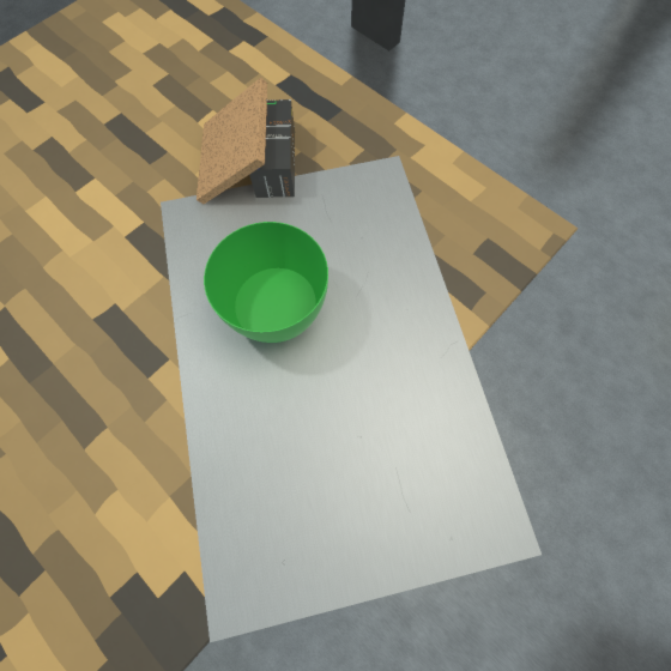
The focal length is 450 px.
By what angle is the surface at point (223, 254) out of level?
84°

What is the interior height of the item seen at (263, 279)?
7 cm

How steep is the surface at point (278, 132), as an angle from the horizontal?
0°

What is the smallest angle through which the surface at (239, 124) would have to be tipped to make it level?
38°

